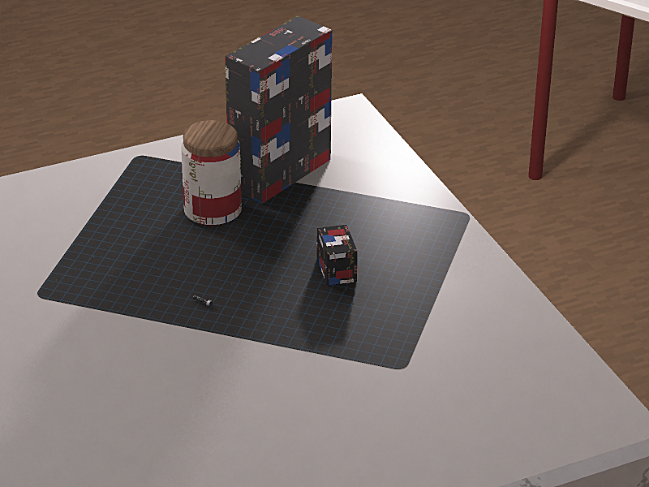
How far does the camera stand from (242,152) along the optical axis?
2.539m

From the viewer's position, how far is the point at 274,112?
2501 millimetres

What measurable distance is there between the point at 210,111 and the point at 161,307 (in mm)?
1631

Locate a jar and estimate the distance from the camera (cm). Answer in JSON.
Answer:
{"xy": [211, 173], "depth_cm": 246.2}

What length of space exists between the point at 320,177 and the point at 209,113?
1368mm

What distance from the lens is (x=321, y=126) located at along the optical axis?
2.603 metres

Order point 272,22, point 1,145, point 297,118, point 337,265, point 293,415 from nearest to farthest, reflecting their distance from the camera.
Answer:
point 293,415, point 337,265, point 297,118, point 1,145, point 272,22

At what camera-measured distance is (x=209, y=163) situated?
2.453 m

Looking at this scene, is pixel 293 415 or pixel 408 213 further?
pixel 408 213

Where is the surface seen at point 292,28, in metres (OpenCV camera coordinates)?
(-0.044, -0.296, 2.531)

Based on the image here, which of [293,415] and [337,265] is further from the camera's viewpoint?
[337,265]

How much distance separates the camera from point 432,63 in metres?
4.133

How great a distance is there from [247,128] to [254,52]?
10.6cm

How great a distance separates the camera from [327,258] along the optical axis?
7.824 ft

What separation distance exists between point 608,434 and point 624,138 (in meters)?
1.790

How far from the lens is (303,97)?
254.1cm

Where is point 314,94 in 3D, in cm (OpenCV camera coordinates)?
(-1.4, -20.8, 255.8)

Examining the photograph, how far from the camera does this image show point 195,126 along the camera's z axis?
2.488m
